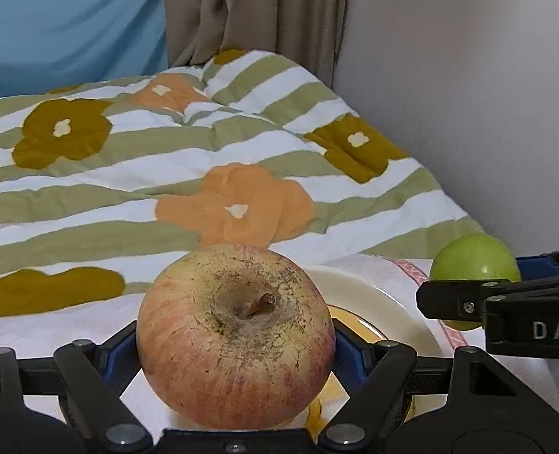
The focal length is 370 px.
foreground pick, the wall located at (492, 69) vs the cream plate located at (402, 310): The cream plate.
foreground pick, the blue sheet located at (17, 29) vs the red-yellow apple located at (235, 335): The red-yellow apple.
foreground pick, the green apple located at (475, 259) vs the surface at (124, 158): The green apple located at (475, 259).
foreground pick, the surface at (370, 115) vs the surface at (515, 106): The surface at (515, 106).
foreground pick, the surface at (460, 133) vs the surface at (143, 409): The surface at (143, 409).
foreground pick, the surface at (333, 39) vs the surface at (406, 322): The surface at (406, 322).
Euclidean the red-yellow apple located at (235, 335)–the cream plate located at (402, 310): 21.2 cm.
